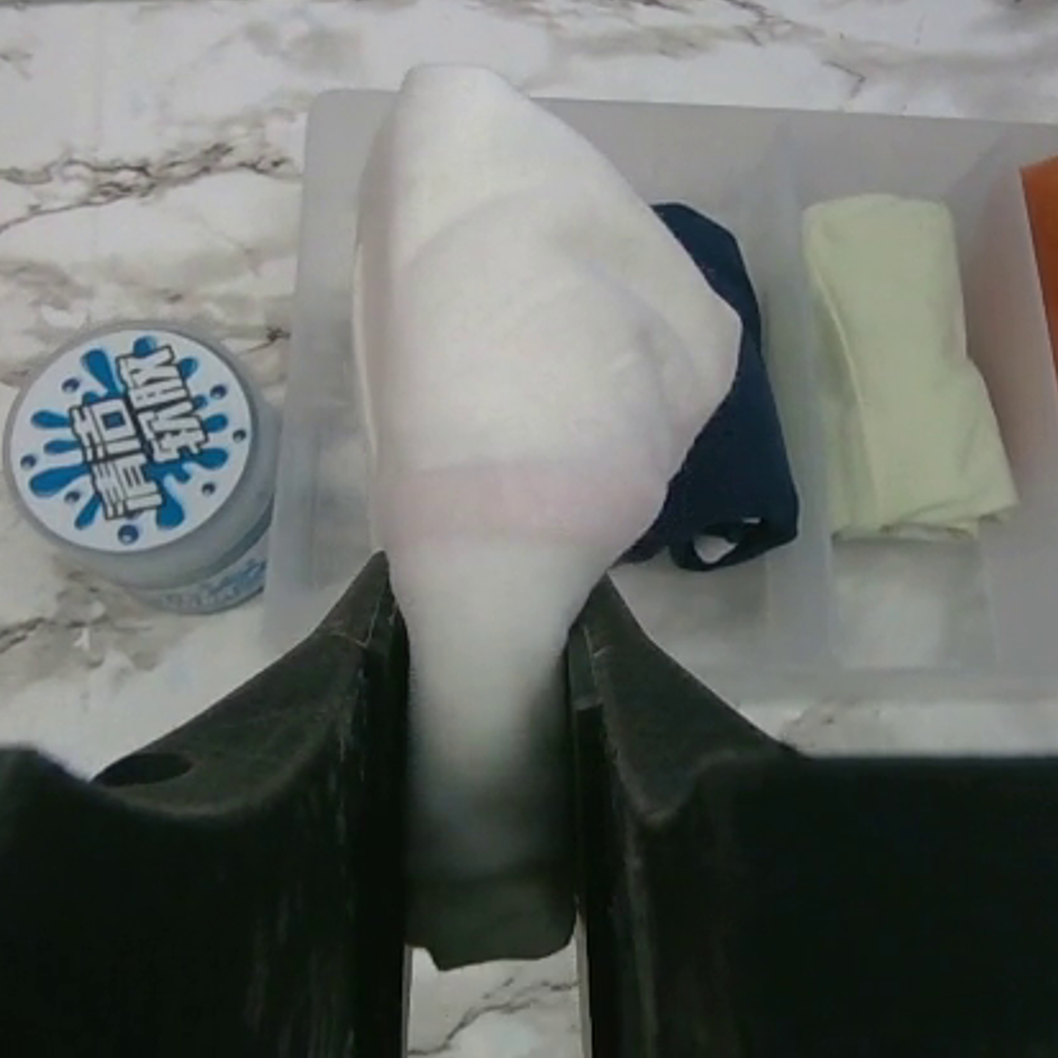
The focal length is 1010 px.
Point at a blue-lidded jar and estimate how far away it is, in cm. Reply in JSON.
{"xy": [139, 454], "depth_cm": 24.6}
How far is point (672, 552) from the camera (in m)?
0.29
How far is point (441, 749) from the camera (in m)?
0.12
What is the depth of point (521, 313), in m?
0.13
